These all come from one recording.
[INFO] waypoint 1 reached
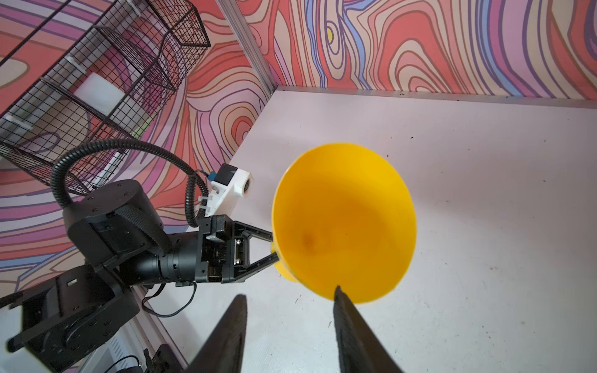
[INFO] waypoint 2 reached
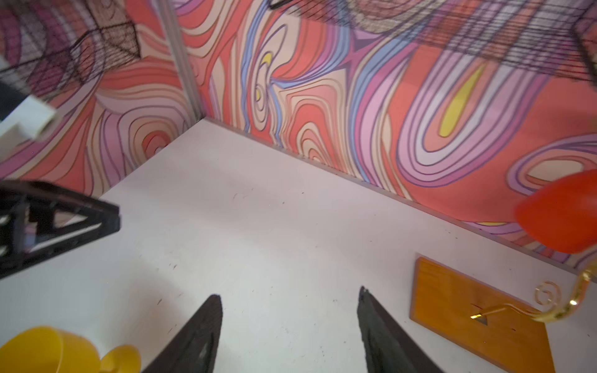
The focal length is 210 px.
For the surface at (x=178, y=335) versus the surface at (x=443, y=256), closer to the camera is the surface at (x=178, y=335).
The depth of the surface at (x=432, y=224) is 519 millimeters.
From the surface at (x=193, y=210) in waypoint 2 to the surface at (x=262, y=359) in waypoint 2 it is 340 millimeters.
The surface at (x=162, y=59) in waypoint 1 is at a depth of 493 millimeters.
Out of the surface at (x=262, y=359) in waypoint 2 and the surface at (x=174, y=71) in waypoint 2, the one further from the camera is the surface at (x=174, y=71) in waypoint 2.
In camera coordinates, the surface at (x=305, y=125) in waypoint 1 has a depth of 595 millimeters.
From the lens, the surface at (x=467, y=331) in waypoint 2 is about 368 millimeters away.
